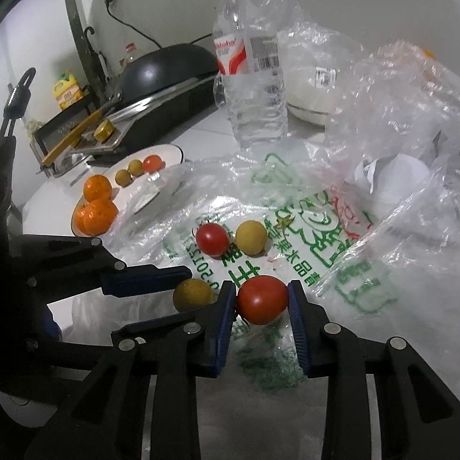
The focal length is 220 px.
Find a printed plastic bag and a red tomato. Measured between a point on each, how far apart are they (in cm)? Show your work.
Printed plastic bag: at (444, 276), depth ≈ 10.5 cm
Red tomato: at (262, 297), depth ≈ 10.8 cm
Gap in the image plane ≈ 11.9 cm
Depth gap = 10.8 − 10.5 = 0.3 cm
Total distance = √(gap in the image plane² + depth gap²) = √(11.9² + 0.3²) = 11.9 cm
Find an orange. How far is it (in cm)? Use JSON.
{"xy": [97, 187], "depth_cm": 23.3}
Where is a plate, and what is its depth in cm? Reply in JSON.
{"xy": [171, 155], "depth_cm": 26.7}
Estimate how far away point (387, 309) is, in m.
0.12
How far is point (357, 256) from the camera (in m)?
0.13
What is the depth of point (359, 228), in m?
0.15
